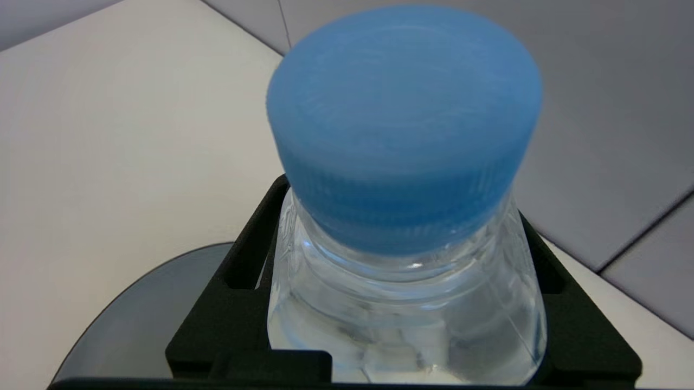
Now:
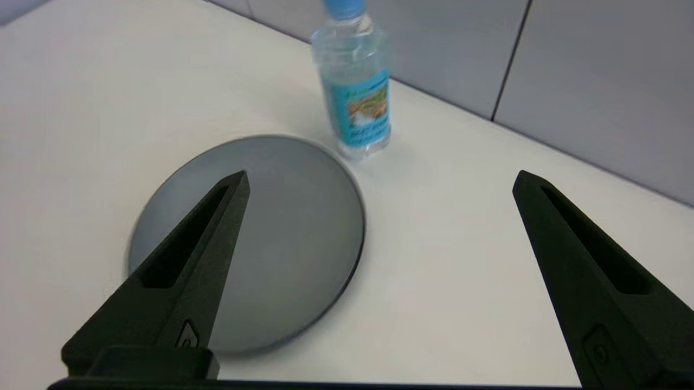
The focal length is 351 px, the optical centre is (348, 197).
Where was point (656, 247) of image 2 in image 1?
out of view
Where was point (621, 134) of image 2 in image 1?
out of view
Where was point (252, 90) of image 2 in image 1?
[278, 156]
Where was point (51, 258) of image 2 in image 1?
out of view
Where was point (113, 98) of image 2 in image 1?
[119, 141]
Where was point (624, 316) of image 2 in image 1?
on the gripper
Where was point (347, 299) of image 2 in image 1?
out of view
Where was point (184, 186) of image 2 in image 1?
[154, 293]
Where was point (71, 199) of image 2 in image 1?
[26, 275]
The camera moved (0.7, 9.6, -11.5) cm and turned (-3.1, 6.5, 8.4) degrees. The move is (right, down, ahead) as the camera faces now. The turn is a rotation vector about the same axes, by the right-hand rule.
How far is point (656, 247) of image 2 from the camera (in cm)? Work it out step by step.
In image 1: out of view, so can't triangulate
Depth ≈ 29.3 cm
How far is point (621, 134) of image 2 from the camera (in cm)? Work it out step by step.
In image 1: out of view, so can't triangulate
Depth ≈ 30.3 cm
